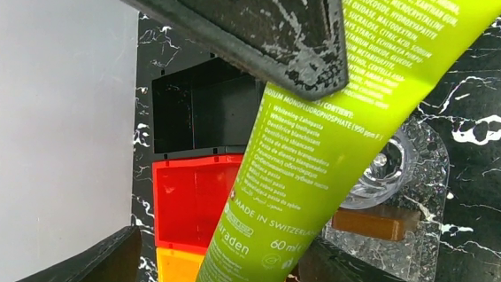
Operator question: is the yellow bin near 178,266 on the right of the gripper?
No.
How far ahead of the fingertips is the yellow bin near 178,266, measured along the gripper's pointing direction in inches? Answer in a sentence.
In the pointing direction, the distance still to close between the jaws and the yellow bin near 178,266 is 6.5 inches.
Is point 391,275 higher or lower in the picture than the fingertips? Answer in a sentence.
Point 391,275 is lower in the picture.
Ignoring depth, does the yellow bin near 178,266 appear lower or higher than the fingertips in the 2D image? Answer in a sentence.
The yellow bin near 178,266 is lower in the 2D image.
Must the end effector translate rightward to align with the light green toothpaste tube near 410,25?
Yes.
